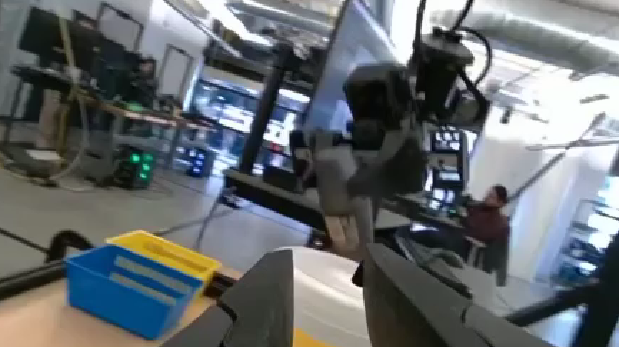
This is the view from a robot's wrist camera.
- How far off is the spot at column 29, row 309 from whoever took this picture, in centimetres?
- 51.5 cm.
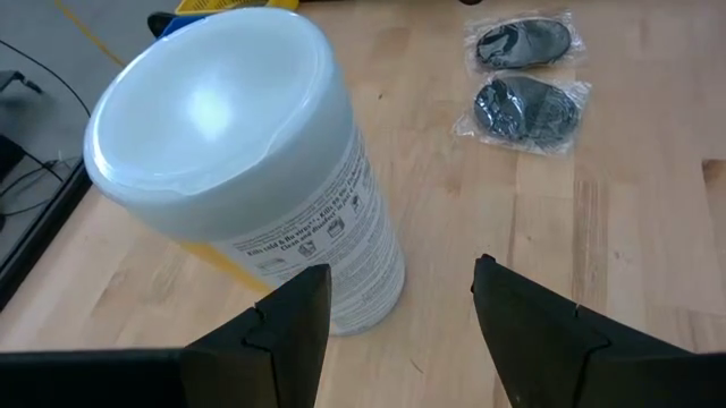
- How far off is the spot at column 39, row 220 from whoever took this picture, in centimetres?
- 41.6 cm.
